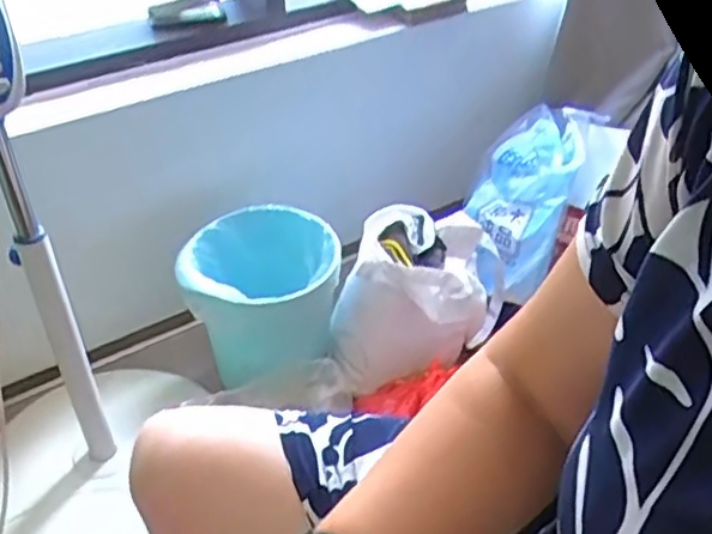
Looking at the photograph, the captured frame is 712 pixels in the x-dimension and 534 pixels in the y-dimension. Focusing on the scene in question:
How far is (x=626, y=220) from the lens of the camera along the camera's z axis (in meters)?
0.298

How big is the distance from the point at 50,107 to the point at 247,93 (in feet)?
1.015

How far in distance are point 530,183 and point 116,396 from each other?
2.511 ft

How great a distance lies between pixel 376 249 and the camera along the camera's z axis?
111.9 cm

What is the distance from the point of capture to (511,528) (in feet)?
1.283

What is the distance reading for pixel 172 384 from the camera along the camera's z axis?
1.275 m

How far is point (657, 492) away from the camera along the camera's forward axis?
0.240 m

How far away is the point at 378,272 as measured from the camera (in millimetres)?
1113

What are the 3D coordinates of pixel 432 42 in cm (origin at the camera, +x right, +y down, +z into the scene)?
(13.8, -40.6, 138.0)

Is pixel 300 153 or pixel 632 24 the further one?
pixel 632 24

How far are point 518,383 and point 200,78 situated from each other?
2.963ft

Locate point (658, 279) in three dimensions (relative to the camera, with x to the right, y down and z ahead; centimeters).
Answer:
(10.4, 0.4, 26.3)

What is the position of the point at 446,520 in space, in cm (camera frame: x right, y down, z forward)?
(4.5, 12.5, 37.8)

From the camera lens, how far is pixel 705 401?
23.1 cm

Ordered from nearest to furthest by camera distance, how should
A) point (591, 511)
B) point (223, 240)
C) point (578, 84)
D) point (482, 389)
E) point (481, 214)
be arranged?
point (591, 511) → point (482, 389) → point (223, 240) → point (481, 214) → point (578, 84)

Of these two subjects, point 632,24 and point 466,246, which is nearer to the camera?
point 466,246

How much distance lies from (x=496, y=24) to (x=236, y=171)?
0.555 meters

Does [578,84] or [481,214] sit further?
[578,84]

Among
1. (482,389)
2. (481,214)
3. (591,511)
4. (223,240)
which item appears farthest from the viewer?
(481,214)

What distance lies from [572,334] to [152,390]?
0.988 m

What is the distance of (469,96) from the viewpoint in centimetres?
147.5

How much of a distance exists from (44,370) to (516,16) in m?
1.049

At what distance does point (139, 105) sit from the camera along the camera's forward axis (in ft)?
3.813
